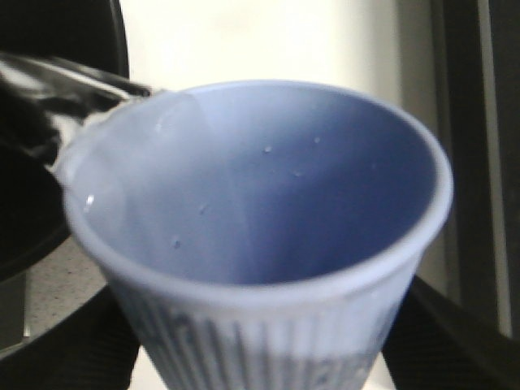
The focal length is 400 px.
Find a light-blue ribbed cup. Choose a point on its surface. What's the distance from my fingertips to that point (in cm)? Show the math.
Where the fingertips would meet: pixel (265, 294), depth ≈ 11.7 cm
Light-blue ribbed cup: pixel (257, 219), depth ≈ 14.0 cm
Ahead = object depth − fingertip depth = 14.0 − 11.7 = 2.3 cm
Right of the fingertips ≈ -0.3 cm
Down from the fingertips ≈ -2.0 cm
Total distance = √(ahead² + right² + down²) = √(2.3² + (-0.3)² + (-2.0)²) = 3.1 cm
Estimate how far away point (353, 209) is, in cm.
12.1
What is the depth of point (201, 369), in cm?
7.6
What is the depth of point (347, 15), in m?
0.36
